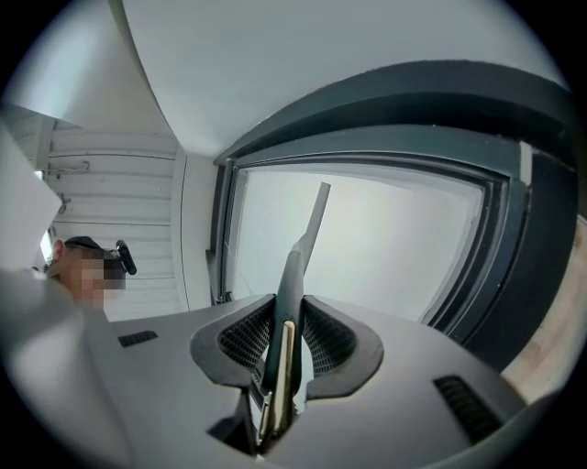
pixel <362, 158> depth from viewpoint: 15.2 centimetres
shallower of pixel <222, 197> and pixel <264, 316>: Pixel <264, 316>
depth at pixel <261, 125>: 27.0 centimetres
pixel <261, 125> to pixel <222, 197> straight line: 44.0 centimetres
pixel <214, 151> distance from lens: 70.5 centimetres
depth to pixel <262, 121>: 26.7 centimetres
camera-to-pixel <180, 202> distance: 106.1 centimetres
